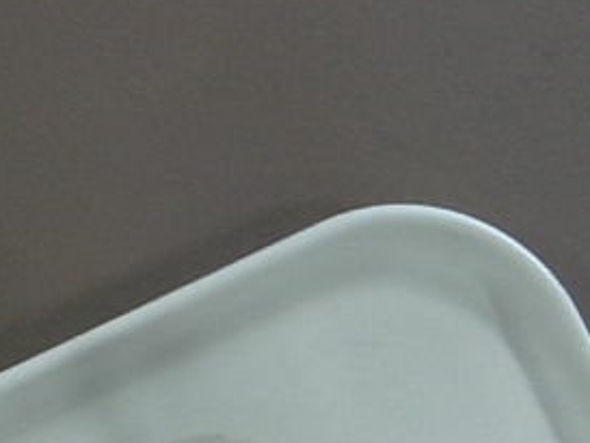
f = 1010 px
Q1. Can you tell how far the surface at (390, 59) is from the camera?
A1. approx. 0.197 m

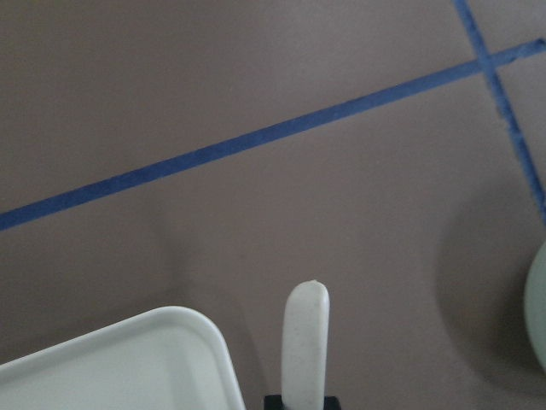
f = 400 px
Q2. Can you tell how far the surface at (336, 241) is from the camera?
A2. approx. 0.263 m

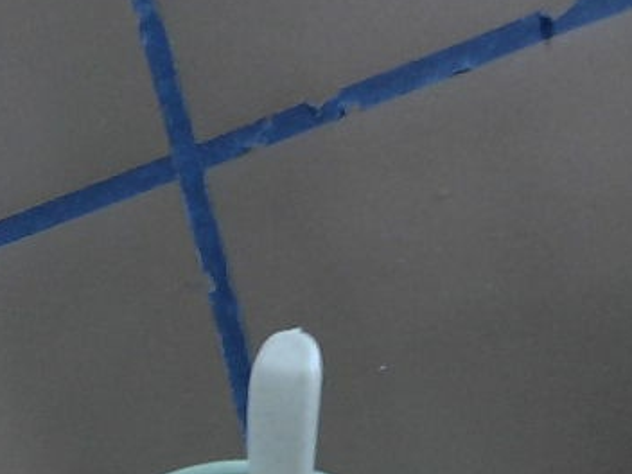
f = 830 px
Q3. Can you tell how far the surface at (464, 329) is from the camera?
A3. approx. 0.256 m

